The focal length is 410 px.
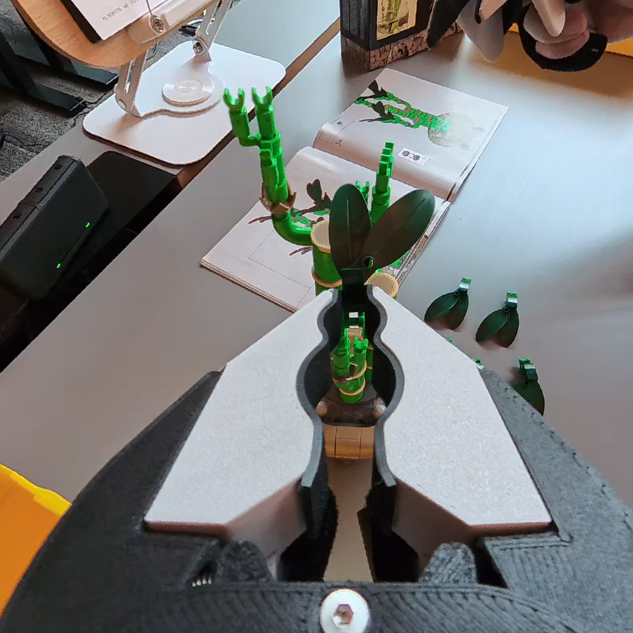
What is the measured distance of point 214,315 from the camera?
14.82 inches

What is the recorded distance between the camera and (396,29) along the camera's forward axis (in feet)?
1.76

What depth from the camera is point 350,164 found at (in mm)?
463

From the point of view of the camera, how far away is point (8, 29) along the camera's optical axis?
6.766 ft

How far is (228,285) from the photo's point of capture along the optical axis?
1.290 feet

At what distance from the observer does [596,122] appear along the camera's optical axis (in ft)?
1.59

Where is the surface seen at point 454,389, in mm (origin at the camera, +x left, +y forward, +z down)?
(-31, 87, 16)

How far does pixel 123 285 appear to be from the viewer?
1.310 ft

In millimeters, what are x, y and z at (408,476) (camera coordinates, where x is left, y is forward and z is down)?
(-16, 69, 28)

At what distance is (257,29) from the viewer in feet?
2.06

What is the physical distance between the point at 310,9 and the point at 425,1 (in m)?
0.20

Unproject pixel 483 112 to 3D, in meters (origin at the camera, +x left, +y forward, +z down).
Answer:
(-0.212, 0.504, -0.254)

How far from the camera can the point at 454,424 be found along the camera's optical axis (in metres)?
0.08
